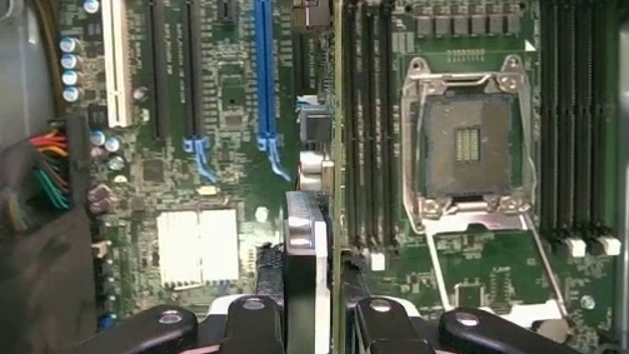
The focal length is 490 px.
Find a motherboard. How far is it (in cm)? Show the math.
Location: (475, 46)
Edge pixels: (91, 126), (614, 97)
Span in the image = √((614 − 91)² + (126 − 97)²) = 524 px
Real span ≈ 30.4 cm
Depth = focal length × real span ÷ span in the image = 490 × 30.4 ÷ 524 = 28.4 cm
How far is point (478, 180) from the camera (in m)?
0.287
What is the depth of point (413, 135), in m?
0.285
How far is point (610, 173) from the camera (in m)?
0.290
